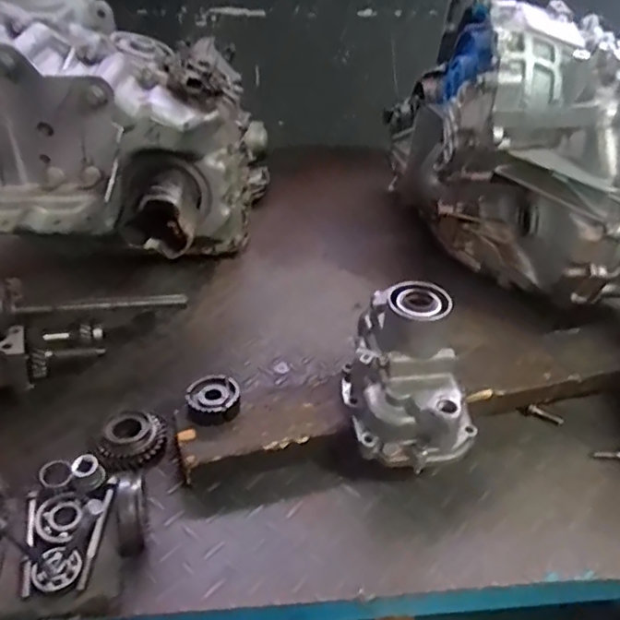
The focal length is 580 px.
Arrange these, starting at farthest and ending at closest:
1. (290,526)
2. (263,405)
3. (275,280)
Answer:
(275,280) → (263,405) → (290,526)

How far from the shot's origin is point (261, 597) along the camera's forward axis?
52.4 cm

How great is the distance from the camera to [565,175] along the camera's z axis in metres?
0.743

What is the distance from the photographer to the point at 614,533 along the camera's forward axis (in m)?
0.595

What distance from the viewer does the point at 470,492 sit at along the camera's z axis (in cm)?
61.8

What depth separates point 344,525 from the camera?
0.586 meters

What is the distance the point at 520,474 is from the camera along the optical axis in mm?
642

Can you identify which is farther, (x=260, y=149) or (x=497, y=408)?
(x=260, y=149)

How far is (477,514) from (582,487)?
0.438 feet

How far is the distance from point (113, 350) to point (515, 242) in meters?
0.622

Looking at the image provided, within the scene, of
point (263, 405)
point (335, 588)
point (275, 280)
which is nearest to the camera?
point (335, 588)

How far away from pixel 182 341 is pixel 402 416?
1.261 feet

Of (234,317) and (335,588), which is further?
(234,317)

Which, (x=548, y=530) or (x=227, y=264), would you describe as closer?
(x=548, y=530)

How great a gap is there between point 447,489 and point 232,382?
26.2 centimetres

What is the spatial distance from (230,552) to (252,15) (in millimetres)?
2529

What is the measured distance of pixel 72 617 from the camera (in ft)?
1.641

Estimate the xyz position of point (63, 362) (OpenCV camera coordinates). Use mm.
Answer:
(-316, 67, 747)

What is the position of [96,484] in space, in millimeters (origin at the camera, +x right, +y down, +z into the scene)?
(-210, 172, 575)

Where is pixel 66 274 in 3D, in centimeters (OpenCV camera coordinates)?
(-40.6, -5.9, 97.7)

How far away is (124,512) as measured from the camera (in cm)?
53.1

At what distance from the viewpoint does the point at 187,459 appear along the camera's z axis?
0.610 metres

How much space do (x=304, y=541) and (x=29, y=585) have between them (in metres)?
0.247
